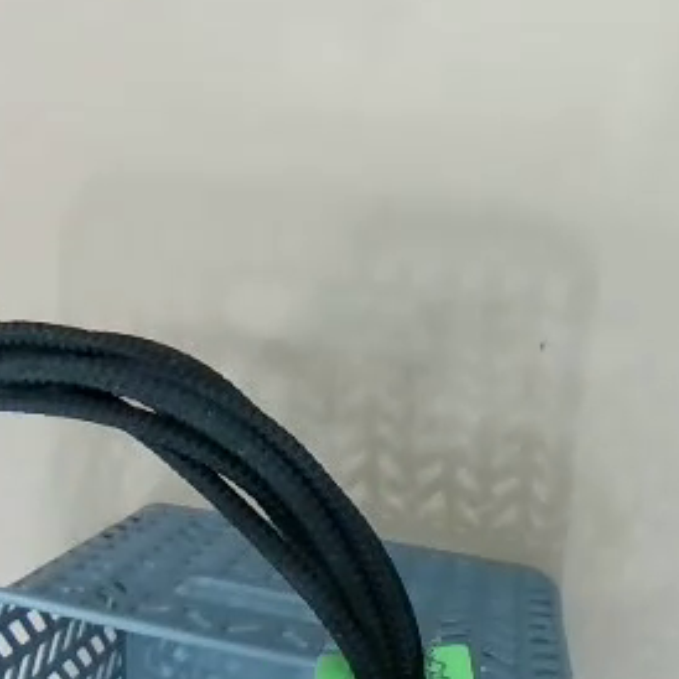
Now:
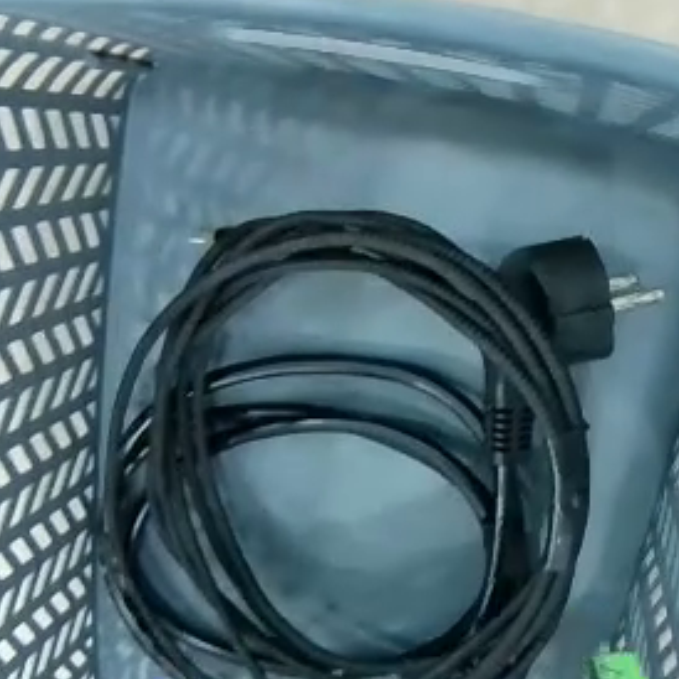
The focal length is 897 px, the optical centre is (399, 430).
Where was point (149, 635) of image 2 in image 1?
out of view
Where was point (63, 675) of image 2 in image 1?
out of view
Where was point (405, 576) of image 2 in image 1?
out of view
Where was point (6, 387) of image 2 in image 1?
out of view
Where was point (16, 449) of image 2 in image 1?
out of view
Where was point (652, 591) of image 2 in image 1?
out of view
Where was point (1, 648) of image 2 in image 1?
out of view
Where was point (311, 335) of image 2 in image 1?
out of view
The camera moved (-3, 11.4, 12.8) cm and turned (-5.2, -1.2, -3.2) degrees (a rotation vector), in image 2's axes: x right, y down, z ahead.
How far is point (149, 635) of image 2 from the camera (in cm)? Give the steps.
Match in image 1: out of view, so can't triangulate
Depth by eye ≈ 33.9 cm
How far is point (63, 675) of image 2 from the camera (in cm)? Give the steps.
Match in image 1: out of view, so can't triangulate
Depth by eye ≈ 33.6 cm
